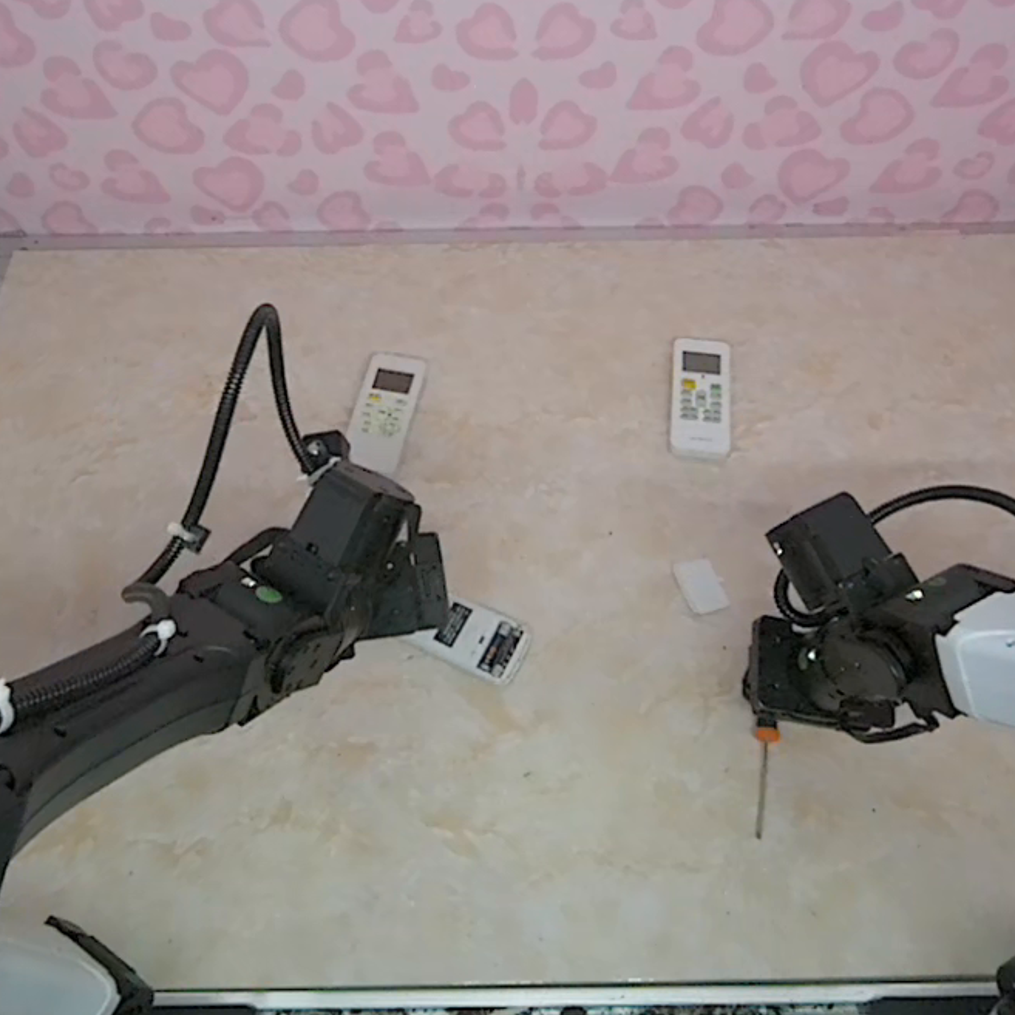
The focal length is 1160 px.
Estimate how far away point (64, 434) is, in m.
1.073
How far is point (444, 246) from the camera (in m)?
1.217
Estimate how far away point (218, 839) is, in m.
0.843
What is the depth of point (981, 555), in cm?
99.7
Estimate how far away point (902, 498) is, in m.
0.839
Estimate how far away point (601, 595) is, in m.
0.969
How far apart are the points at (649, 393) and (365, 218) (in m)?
0.368
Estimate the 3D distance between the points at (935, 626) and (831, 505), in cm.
11.9
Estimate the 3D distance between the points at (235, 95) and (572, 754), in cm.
67.4
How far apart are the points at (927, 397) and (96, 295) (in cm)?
83.2
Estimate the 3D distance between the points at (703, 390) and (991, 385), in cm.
28.4
